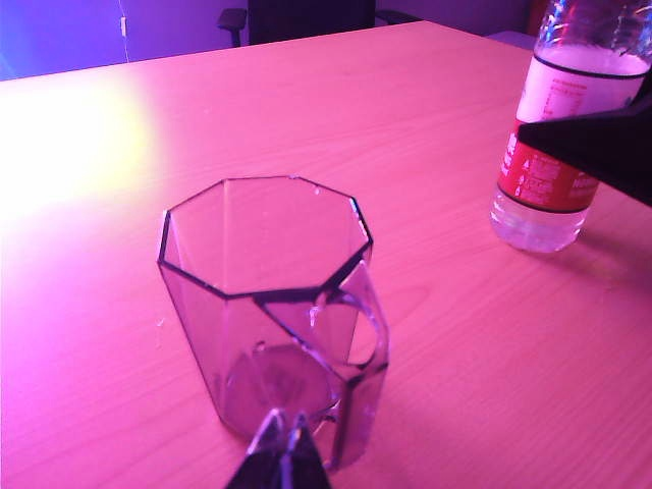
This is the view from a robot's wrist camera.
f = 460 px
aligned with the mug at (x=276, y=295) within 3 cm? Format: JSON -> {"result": true}
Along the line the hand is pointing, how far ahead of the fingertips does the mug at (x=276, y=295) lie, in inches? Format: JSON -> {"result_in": 2.2}
